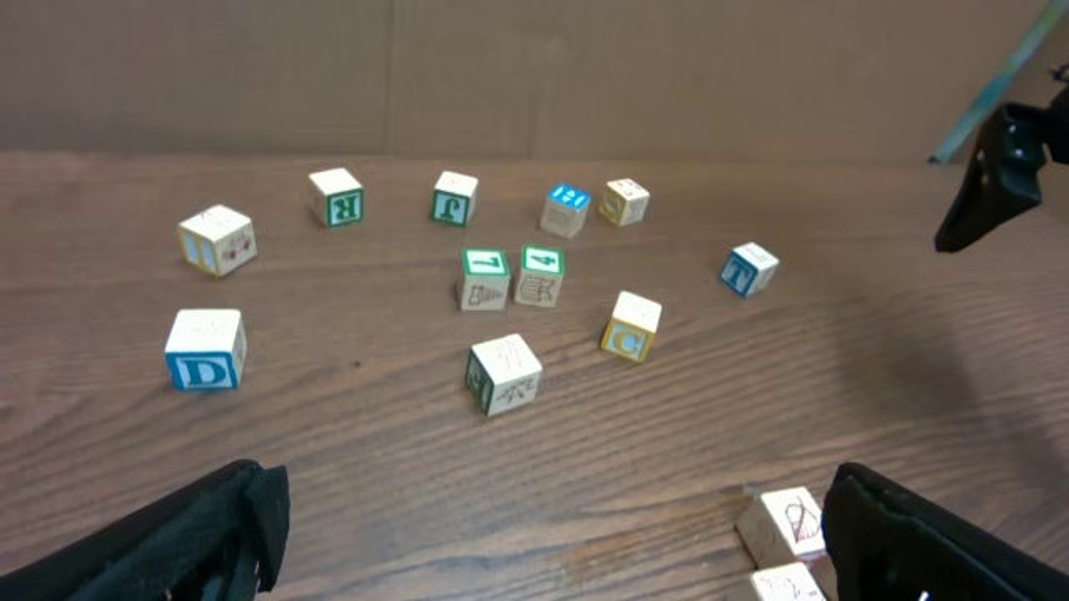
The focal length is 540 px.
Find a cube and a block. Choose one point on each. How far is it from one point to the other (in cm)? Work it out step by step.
Cube: pixel (217, 239), depth ≈ 32.8 cm
Block: pixel (206, 349), depth ≈ 26.5 cm
Offset in the image plane ≈ 6.9 cm
Depth offset = 32.8 − 26.5 = 6.3 cm
Distance = √(offset in the image plane² + depth offset²) = √(6.9² + 6.3²) = 9.3 cm
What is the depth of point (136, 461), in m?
0.25
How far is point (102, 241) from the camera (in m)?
0.35
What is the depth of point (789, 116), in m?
0.66
